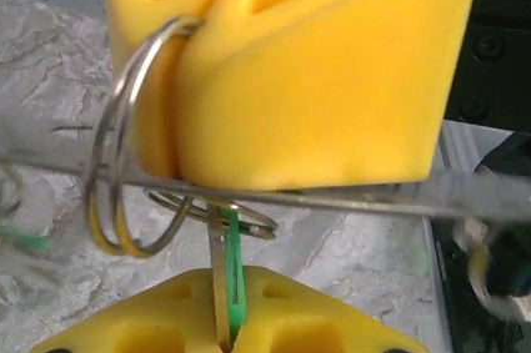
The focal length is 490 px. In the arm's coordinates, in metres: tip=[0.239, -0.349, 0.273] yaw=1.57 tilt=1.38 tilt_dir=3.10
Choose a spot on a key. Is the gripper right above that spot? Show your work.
Key: pixel (234, 272)
Spot straight below the gripper: (225, 300)
Offset right in the image ~ -0.003 m
Offset up in the image ~ -0.009 m (measured in the arm's xy plane; from this camera angle, the point appears above the landing spot)
Image right, in the arm's axes = (cos(yaw), sin(yaw)) = (cos(1.57), sin(1.57)) = (0.001, 1.000)
Image up, in the arm's axes = (-sin(yaw), cos(yaw)) = (-1.000, 0.001)
Move = offset right * image right + offset up * image up = -0.003 * (0.001, 1.000) + (-0.009) * (-1.000, 0.001) = (0.009, -0.003) m
Goal = tip + move = (0.239, -0.349) + (0.009, -0.003) = (0.248, -0.352) m
Distance to move = sqrt(0.009**2 + (-0.003)**2) = 0.009 m
Lined up (within 0.02 m)? 0.009 < 0.02, so yes
